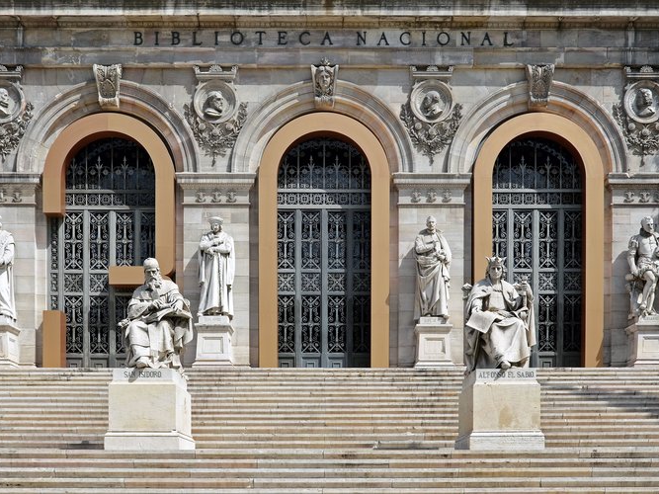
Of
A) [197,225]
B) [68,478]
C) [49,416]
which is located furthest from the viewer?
[197,225]

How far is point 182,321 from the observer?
33.6 m

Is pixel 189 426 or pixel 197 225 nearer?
pixel 189 426

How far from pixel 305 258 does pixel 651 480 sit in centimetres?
1461

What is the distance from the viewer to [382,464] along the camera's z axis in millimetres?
30409

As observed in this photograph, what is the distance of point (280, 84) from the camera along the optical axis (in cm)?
4247

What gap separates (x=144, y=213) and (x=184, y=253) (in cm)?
145

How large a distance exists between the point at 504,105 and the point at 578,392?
28.1 ft

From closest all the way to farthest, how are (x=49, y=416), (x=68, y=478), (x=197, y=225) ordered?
(x=68, y=478)
(x=49, y=416)
(x=197, y=225)

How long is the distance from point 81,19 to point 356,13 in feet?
19.8

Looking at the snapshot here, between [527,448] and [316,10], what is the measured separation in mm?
13683

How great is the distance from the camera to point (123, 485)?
29.8 meters

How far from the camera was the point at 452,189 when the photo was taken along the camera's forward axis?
1654 inches

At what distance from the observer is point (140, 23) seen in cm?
4227

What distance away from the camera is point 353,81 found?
42.5m

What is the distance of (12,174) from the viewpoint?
138 feet

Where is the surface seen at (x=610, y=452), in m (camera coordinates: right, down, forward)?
(4.47, 3.28, 30.54)

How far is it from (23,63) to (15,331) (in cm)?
596

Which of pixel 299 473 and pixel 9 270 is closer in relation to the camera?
pixel 299 473

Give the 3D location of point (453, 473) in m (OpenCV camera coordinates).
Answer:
(1.96, 3.57, 30.12)

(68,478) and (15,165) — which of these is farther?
(15,165)

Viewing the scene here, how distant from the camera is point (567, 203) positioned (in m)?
42.7

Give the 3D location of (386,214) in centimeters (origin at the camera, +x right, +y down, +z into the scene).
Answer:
(125, -70, 4194)
